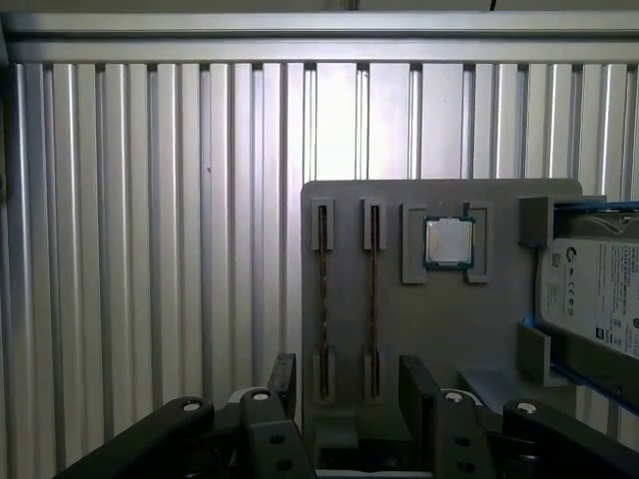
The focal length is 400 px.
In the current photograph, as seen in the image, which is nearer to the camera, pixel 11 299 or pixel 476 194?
pixel 476 194

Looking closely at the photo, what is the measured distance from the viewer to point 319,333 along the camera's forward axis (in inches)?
11.62

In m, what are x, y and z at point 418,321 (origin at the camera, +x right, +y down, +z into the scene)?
(0.073, 0.058, 0.293)

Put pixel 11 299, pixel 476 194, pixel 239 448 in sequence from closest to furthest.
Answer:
pixel 239 448
pixel 476 194
pixel 11 299

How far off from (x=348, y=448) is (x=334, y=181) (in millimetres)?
185

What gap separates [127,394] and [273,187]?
0.200 m

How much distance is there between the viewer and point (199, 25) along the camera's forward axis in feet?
0.950

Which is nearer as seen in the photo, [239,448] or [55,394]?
[239,448]

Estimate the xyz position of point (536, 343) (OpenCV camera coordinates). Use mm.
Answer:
(147, 68, 266)

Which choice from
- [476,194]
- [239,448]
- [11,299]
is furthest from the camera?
[11,299]

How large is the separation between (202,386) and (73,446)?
0.117 m

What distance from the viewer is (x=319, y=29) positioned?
28.9 cm

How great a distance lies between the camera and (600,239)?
219 millimetres

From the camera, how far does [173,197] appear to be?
30.0 cm

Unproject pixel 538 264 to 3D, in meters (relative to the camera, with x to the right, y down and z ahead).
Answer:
(0.156, 0.015, 0.280)

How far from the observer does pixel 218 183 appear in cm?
29.8

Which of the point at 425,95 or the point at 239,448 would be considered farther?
the point at 425,95

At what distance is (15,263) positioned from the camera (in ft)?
1.003

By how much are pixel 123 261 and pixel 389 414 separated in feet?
0.772

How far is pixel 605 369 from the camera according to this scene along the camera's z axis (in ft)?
0.712

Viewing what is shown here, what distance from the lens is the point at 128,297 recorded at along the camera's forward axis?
30.6 cm

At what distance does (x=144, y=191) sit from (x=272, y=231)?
4.04 inches

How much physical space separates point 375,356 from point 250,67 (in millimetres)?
232
